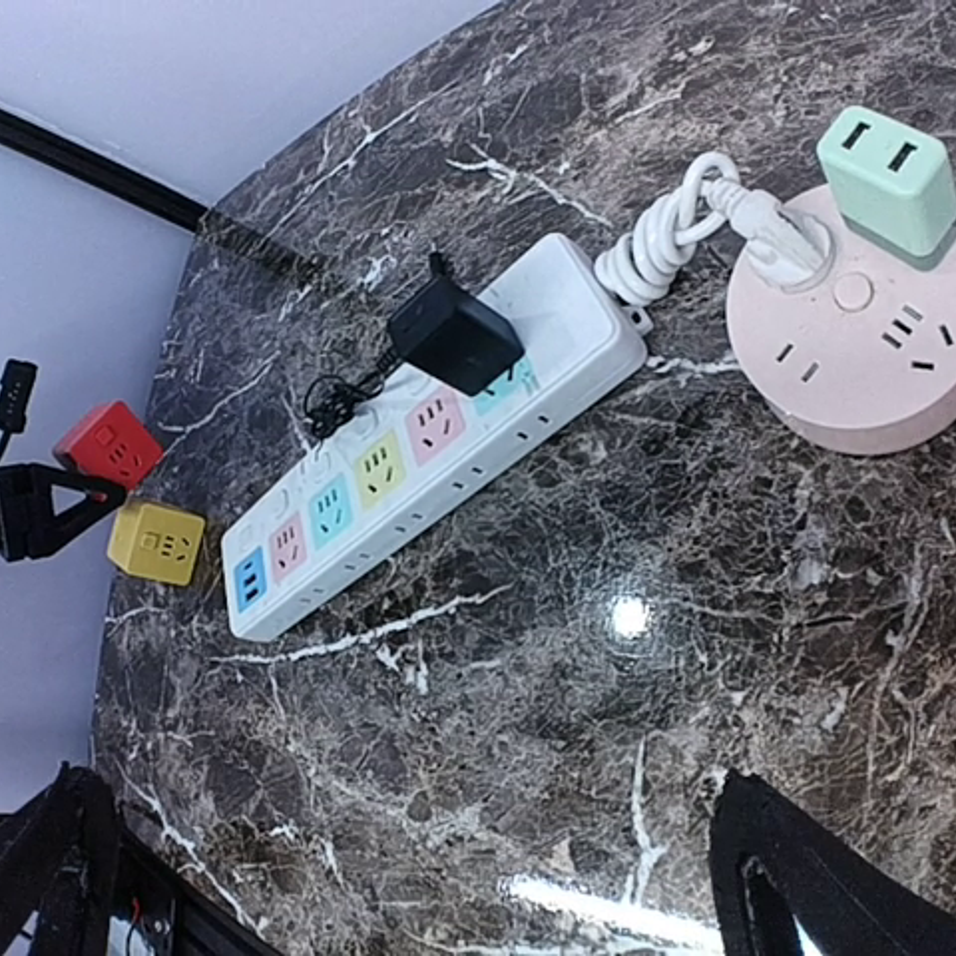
Prompt: Which way is the white power strip at (421, 447) from the fingertips, left or right, and how far in millimeters?
Response: 4 millimetres to the left

Prompt: how much do i slide the jaws over and up or down so they're lined up on the black plug at (449, 333)
A) 8 millimetres to the right and 22 millimetres down
B) 8 millimetres to the right and 22 millimetres up
Response: B

Prompt: If the hand keeps moving straight where it points, how far until the fingertips are level with the white power strip at (421, 447)?
A) 932 millimetres
B) 384 millimetres
C) 246 millimetres
D) 598 millimetres
Response: C

